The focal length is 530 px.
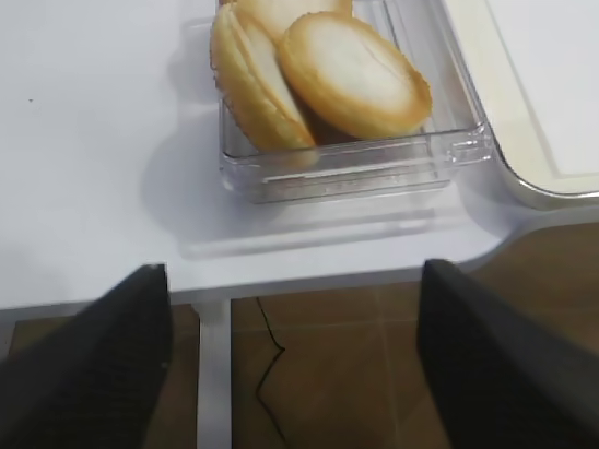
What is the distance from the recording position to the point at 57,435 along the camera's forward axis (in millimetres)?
69

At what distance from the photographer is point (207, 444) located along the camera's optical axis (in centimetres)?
102.9

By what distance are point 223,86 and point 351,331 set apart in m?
0.95

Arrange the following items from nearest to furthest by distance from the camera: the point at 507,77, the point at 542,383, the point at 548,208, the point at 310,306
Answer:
the point at 542,383 < the point at 548,208 < the point at 507,77 < the point at 310,306

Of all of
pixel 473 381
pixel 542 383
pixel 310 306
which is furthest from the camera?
pixel 310 306

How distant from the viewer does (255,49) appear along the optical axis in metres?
0.26

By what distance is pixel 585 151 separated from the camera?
312mm

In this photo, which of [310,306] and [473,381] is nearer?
[473,381]

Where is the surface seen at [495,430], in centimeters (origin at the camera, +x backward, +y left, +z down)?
(-8.4, -3.0, 3.1)

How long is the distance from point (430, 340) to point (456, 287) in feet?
0.06

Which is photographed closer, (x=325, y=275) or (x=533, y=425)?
(x=533, y=425)

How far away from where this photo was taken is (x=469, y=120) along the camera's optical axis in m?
0.28

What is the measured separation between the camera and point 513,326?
89 mm

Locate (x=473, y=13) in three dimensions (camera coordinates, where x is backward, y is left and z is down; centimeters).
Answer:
(-37.6, -12.3, -14.9)

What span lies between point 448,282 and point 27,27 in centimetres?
41.0

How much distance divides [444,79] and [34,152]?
26.5cm

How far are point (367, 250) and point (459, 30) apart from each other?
0.18 meters

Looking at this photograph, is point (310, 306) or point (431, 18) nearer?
point (431, 18)

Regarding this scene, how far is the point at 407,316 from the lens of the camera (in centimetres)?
115.2

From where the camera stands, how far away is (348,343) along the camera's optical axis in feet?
3.71

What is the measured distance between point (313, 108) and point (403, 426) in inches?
35.74

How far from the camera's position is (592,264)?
3.829ft

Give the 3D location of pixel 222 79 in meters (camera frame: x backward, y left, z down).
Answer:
(-0.249, 0.036, -0.069)
